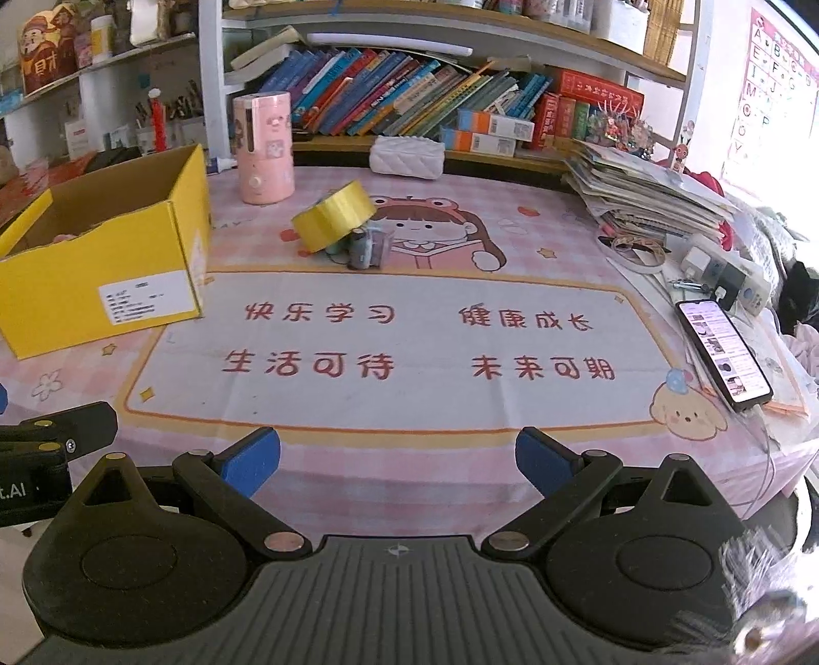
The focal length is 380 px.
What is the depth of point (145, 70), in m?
0.70
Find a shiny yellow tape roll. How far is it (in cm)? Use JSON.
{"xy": [342, 211], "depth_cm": 36.6}
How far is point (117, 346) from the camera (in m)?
0.29
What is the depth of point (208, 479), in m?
0.07
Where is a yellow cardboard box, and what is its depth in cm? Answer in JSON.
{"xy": [132, 268], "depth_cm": 26.4}
